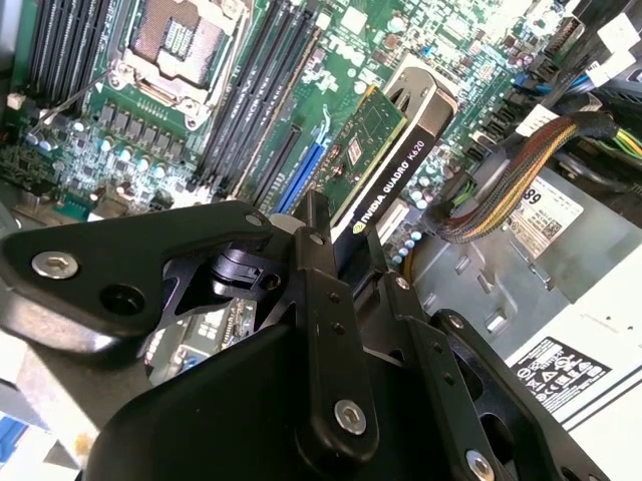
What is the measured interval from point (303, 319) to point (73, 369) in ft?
0.139

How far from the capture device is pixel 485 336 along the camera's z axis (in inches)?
9.23

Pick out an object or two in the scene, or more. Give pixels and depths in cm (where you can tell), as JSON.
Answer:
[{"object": "motherboard", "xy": [421, 60]}, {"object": "gpu", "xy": [376, 150]}, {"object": "power supply", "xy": [592, 302], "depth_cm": 19.5}]

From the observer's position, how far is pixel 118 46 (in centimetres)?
26.3

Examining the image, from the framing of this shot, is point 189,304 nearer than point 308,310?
No

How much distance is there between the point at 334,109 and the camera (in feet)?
0.936

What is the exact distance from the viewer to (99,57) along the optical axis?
26.7 centimetres

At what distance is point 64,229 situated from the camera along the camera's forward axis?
0.072 m

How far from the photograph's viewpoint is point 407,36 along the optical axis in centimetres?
26.3

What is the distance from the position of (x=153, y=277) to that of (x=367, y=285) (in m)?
0.076

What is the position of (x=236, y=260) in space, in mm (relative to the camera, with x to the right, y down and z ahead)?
(-22, 5, 104)

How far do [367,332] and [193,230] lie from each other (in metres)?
0.061

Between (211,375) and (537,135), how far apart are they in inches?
9.29

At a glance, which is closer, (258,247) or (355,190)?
(258,247)

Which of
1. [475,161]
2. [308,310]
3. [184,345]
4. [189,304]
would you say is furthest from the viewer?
[475,161]

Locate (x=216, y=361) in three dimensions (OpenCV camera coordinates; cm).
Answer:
(-1.9, 2.2, 7.1)

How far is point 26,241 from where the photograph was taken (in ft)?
0.214

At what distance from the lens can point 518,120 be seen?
279 millimetres
